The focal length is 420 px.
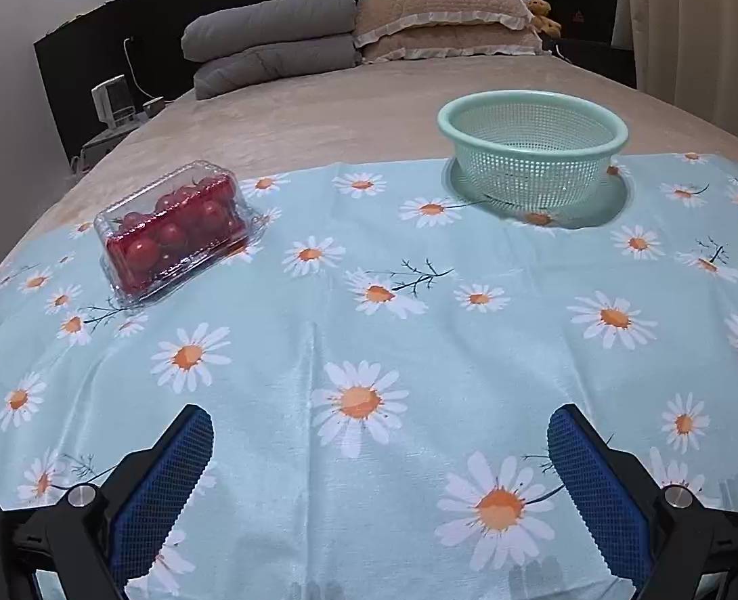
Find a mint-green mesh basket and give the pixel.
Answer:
(533, 148)

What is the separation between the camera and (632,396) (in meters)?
0.21

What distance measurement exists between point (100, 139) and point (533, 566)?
6.476 feet

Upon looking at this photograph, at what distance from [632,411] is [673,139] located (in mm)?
568

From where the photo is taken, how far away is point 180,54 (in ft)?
5.07

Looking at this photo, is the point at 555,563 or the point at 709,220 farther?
the point at 709,220

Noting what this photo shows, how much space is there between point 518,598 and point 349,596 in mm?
83

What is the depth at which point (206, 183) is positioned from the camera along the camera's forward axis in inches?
15.04

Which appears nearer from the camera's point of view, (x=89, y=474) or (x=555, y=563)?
(x=555, y=563)

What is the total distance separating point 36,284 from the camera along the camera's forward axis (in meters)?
0.41

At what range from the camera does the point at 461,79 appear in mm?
909

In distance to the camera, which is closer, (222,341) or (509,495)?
(509,495)

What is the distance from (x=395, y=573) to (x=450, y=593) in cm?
2.9

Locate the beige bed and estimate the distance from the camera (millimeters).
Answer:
[380, 121], 659 millimeters

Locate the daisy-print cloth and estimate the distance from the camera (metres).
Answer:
(380, 338), 0.277 metres

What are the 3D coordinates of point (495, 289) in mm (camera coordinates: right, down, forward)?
(96, -8, 310)

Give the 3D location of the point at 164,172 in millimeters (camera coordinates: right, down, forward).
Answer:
(-367, -226, 658)

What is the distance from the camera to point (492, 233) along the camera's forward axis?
14.25 inches

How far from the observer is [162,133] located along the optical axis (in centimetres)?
92.6

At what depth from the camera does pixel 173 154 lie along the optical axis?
2.417 ft
